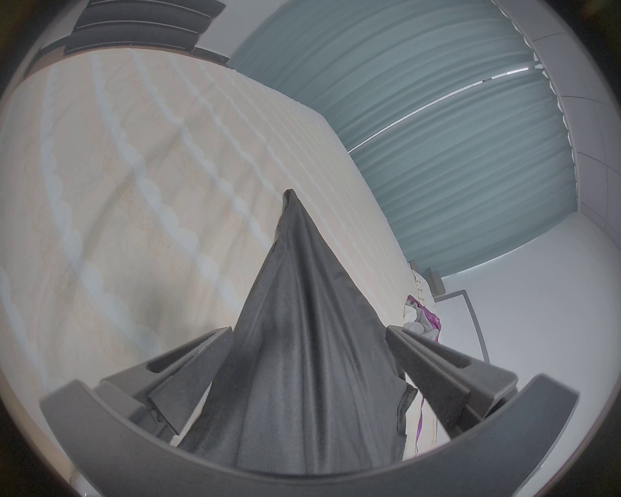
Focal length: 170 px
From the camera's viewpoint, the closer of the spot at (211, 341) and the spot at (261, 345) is the spot at (211, 341).
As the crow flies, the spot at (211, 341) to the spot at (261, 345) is 3.3 inches.
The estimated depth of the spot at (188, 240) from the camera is 5.0 inches.
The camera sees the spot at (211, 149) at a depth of 7.0 inches.
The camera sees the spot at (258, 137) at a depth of 10.7 inches.
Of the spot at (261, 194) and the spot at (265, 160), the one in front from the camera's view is the spot at (261, 194).
